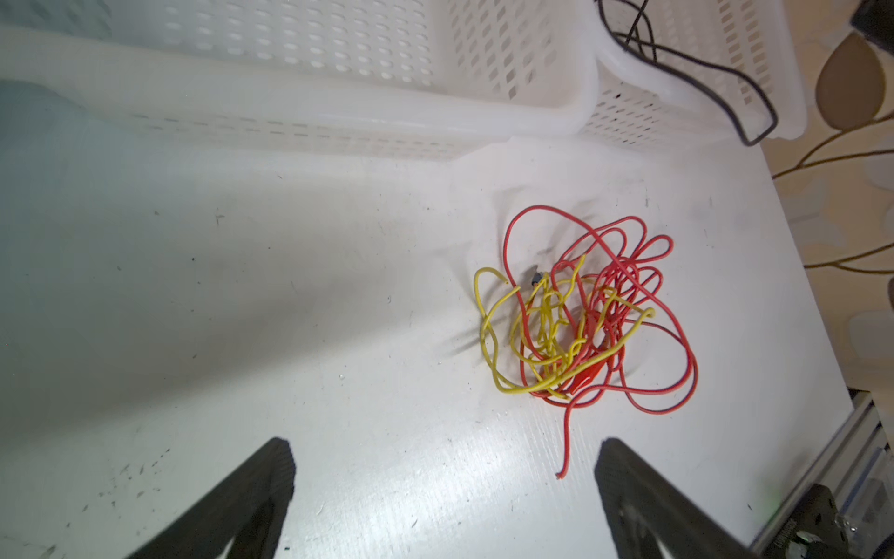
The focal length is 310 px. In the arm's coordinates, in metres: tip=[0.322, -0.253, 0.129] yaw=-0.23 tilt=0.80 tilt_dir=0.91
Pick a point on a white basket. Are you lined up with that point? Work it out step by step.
White basket: at (370, 63)
Where the gripper would land if lowered vertically: (371, 410)
Offset right in the picture ≈ -0.016 m
Offset up in the picture ≈ 0.224 m
Picture right, in the arm's axes = (cos(yaw), sin(yaw)) = (cos(-0.23), sin(-0.23)) = (0.974, -0.228)
Picture up, in the arm's axes = (-sin(yaw), cos(yaw)) = (0.228, 0.974)
Move = offset right × picture right + offset up × picture up = -0.016 × (0.974, -0.228) + 0.224 × (0.228, 0.974) = (0.035, 0.222) m
Goal = tip + move = (0.322, -0.253) + (0.035, 0.222) = (0.357, -0.031) m
Distance to move = √(0.035² + 0.222²) = 0.225 m
Lined up (within 0.02 m)? 0.225 ≥ 0.02, so no
